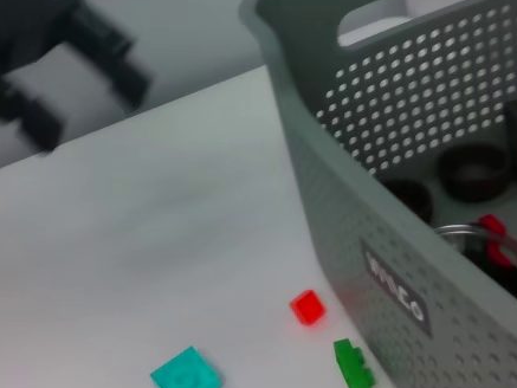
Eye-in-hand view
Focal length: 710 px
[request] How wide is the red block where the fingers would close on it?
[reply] About 18 mm.
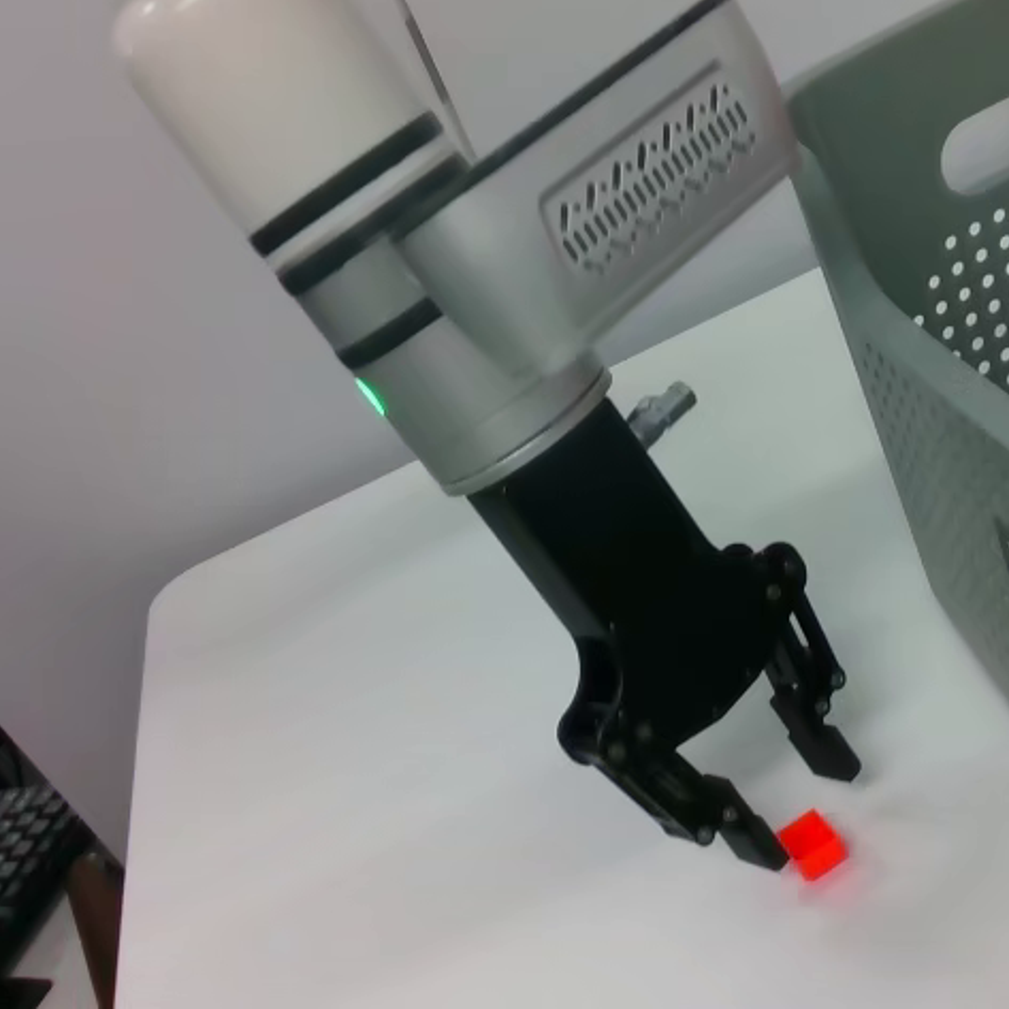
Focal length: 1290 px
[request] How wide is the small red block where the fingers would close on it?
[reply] About 18 mm.
